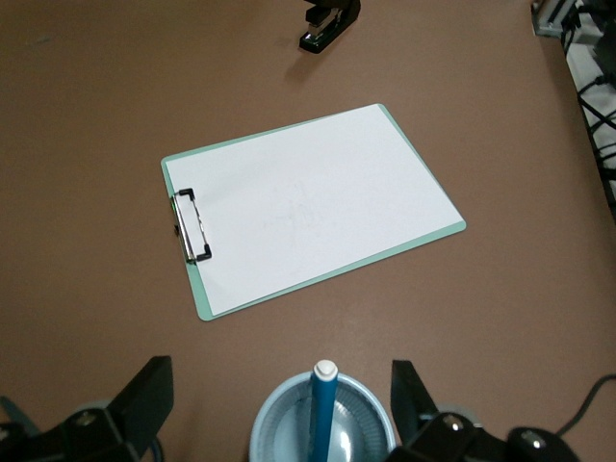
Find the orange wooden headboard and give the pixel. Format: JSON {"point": null}
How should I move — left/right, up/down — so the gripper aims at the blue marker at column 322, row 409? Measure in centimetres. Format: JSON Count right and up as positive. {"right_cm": 1.9, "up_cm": -6.2}
